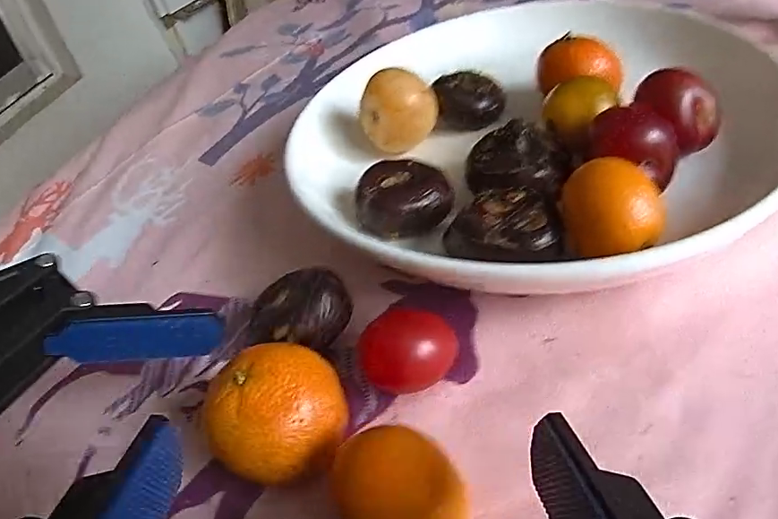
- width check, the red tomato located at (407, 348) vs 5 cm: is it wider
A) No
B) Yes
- A
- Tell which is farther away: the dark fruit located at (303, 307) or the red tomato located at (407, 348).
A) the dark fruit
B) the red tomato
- A
